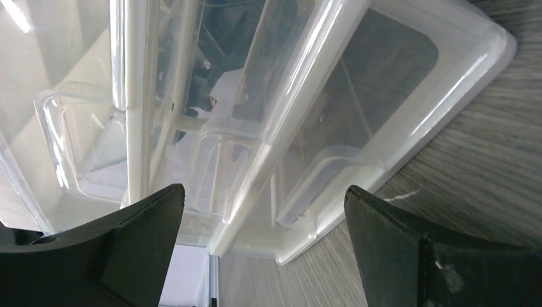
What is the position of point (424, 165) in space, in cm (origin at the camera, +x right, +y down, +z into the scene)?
(7.7, 0.4, 13.4)

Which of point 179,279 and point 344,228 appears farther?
point 179,279

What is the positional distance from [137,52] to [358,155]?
0.123 m

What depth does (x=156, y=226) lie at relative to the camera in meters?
0.114

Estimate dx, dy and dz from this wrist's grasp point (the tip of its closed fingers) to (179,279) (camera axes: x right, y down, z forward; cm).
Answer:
(-24.0, 32.3, 61.3)

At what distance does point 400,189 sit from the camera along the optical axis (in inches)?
5.73

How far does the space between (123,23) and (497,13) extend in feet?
0.487

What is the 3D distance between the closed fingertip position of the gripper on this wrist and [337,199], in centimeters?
6.0

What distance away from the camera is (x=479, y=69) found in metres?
0.112

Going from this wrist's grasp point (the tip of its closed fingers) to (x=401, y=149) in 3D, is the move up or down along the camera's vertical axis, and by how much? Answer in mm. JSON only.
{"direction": "up", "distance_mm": 22}

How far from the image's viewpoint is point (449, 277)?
0.210ft

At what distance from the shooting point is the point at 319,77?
105mm

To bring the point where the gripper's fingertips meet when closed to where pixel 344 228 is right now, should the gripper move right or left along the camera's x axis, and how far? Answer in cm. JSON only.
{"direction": "right", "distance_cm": 5.5}

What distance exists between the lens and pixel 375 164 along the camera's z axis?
157 mm

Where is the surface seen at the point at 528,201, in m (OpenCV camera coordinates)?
(0.086, 0.015, 0.090)

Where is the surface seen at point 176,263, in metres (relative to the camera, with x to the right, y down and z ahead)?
(-0.249, 0.292, 0.753)

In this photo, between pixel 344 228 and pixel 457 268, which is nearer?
pixel 457 268

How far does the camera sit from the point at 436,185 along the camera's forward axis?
126 mm

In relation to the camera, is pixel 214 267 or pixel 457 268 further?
pixel 214 267

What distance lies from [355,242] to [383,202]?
2.9cm

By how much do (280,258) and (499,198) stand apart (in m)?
0.190

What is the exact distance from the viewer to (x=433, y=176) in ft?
0.419

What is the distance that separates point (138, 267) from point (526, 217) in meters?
0.133

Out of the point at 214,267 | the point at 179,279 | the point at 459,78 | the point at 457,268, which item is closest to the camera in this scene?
the point at 457,268

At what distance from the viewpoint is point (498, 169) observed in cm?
10.1

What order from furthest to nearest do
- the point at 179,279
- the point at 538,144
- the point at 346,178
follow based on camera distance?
the point at 179,279
the point at 346,178
the point at 538,144

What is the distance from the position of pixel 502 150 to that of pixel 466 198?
22mm
